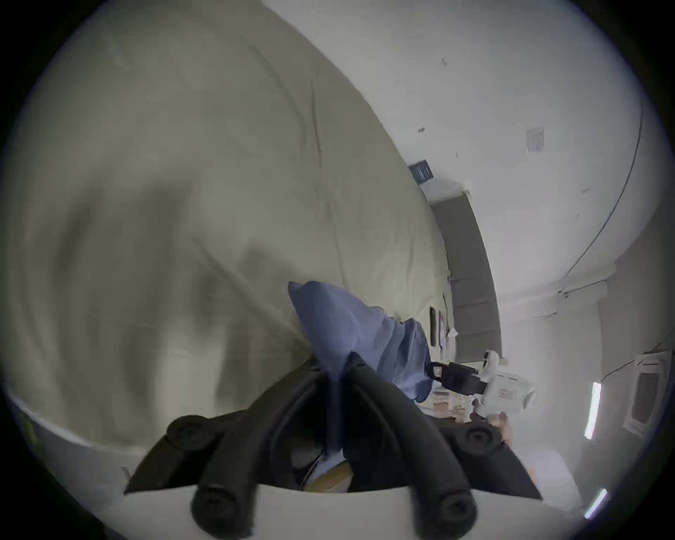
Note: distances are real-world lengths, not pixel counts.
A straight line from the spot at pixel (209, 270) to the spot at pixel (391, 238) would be 0.416 meters long.
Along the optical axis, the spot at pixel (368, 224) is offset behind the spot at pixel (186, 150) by 0.259 meters.
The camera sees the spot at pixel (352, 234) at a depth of 0.316 meters.
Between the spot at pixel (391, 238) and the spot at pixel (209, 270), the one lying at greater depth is the spot at pixel (391, 238).
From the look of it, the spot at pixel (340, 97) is 0.430 meters from the camera.
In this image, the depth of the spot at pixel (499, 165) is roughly 0.965 meters.
